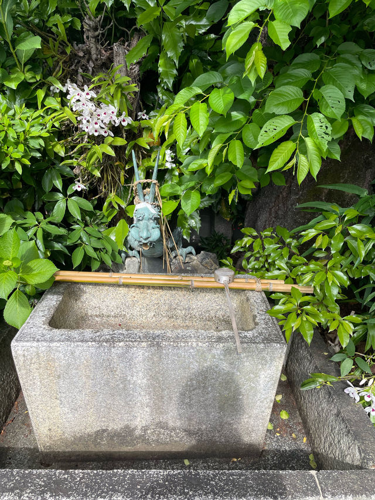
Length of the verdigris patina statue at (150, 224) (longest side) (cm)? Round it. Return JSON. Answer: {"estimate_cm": 44}
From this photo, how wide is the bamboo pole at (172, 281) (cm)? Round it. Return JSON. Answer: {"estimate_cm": 3}
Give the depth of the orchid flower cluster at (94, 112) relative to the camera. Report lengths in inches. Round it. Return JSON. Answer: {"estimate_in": 71}
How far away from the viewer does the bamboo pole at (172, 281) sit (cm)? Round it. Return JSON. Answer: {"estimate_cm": 164}
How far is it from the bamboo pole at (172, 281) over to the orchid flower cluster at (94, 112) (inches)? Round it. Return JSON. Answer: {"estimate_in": 32}
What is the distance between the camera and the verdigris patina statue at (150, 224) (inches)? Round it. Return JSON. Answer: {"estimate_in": 66}
